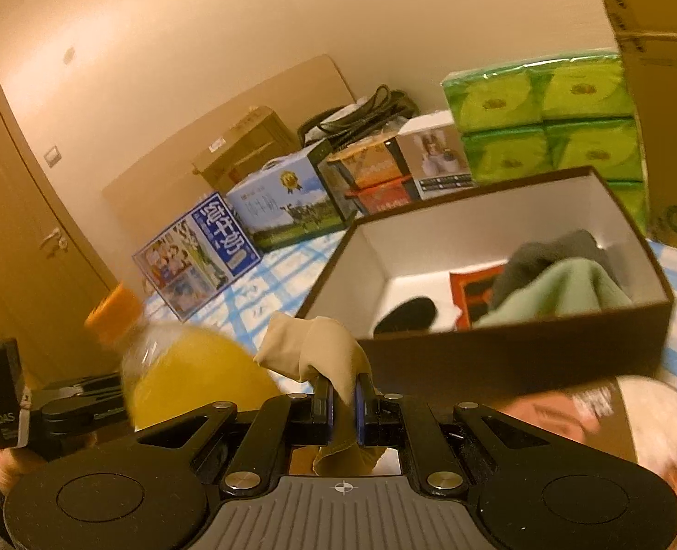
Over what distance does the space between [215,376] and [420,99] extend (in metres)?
1.442

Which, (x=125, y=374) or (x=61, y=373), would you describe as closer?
(x=125, y=374)

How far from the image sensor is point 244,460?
0.061 metres

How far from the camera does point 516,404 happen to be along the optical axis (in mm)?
196

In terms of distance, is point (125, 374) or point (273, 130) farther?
point (273, 130)

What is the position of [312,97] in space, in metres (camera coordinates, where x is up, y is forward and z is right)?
(0.911, 1.601, -0.134)

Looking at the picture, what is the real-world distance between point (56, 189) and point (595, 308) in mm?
1946

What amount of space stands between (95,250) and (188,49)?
3.577 feet

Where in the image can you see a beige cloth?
[321,348]

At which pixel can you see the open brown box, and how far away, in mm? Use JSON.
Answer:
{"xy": [519, 348], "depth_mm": 211}

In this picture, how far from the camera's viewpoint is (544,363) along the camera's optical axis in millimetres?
209

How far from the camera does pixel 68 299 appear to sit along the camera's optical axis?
4.562ft

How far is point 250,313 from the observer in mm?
691

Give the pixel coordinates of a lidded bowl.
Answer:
(644,440)

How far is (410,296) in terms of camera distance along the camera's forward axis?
48.6 cm

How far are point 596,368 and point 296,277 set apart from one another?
23.77 inches

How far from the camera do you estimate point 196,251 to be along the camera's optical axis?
83.0 centimetres

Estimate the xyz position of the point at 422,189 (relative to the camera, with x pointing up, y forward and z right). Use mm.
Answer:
(158, 606, 152)

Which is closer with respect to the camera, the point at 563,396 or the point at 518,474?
the point at 518,474

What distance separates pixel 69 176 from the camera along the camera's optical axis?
1.254 metres
